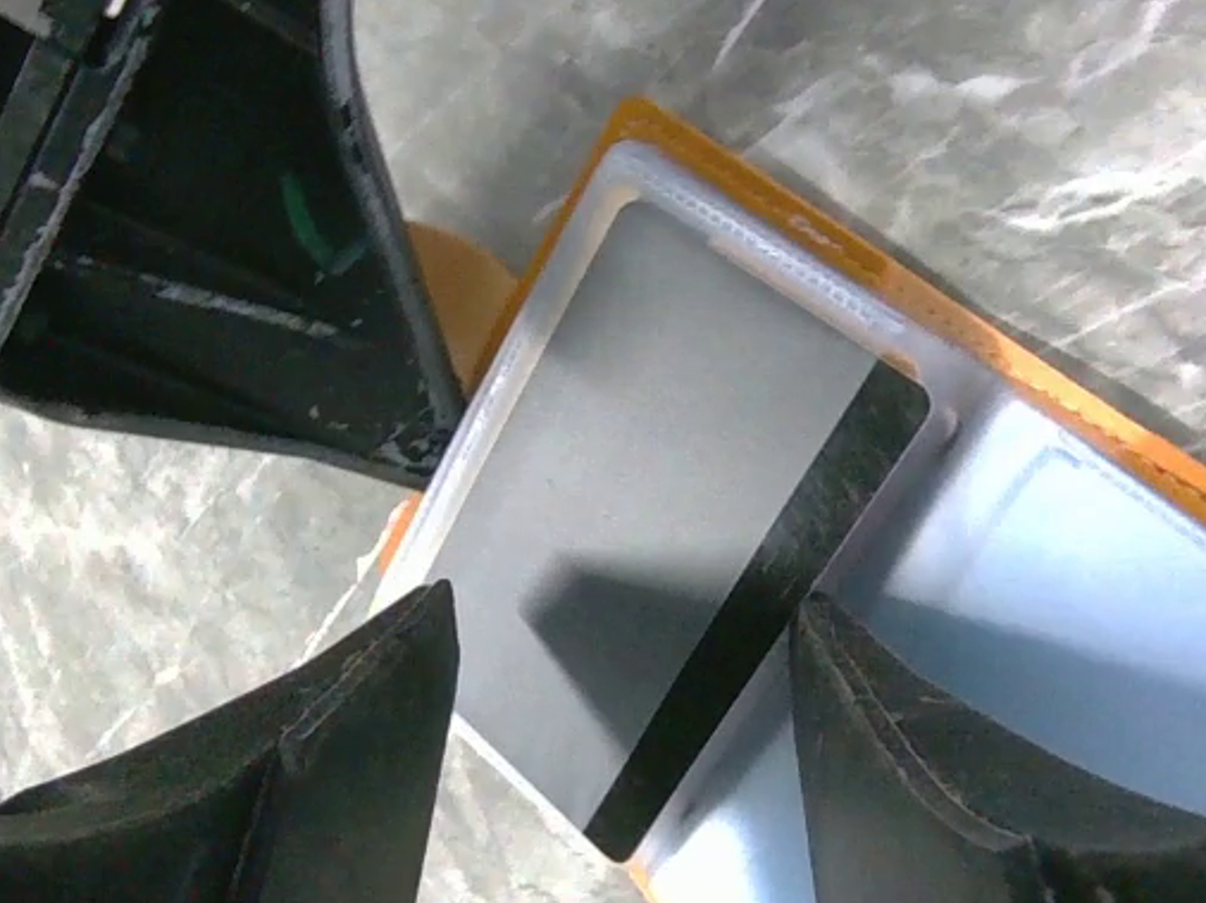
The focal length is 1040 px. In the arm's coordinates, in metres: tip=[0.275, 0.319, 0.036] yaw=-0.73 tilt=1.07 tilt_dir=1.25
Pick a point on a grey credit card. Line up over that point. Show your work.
Grey credit card: pixel (654, 492)
Where the gripper would land: (640, 611)
Gap right in the image ~ 0.002 m
Gap up in the image ~ 0.017 m
Image right, in the arm's axes = (cos(yaw), sin(yaw)) = (cos(-0.73), sin(-0.73)) = (0.745, -0.667)
Image up, in the arm's axes = (-sin(yaw), cos(yaw)) = (0.667, 0.745)
Move = gap right * image right + gap up * image up = 0.002 * (0.745, -0.667) + 0.017 * (0.667, 0.745) = (0.013, 0.011) m
Goal = tip + move = (0.275, 0.319) + (0.013, 0.011) = (0.288, 0.330) m
Distance to move = sqrt(0.013**2 + 0.011**2) = 0.017 m
Lined up before moving (within 0.02 m)? 0.017 < 0.02, so yes
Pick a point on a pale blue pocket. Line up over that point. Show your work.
Pale blue pocket: pixel (1154, 634)
Where the gripper would land: (640, 611)
Gap right in the image ~ 0.069 m
Gap up in the image ~ -0.002 m
Image right, in the arm's axes = (cos(yaw), sin(yaw)) = (cos(-0.73), sin(-0.73)) = (0.745, -0.667)
Image up, in the arm's axes = (-sin(yaw), cos(yaw)) = (0.667, 0.745)
Move = gap right * image right + gap up * image up = 0.069 * (0.745, -0.667) + (-0.002) * (0.667, 0.745) = (0.050, -0.048) m
Goal = tip + move = (0.275, 0.319) + (0.050, -0.048) = (0.325, 0.271) m
Distance to move = sqrt(0.050**2 + (-0.048)**2) = 0.069 m
Lined up before moving (within 0.02 m)? 0.069 >= 0.02, so no
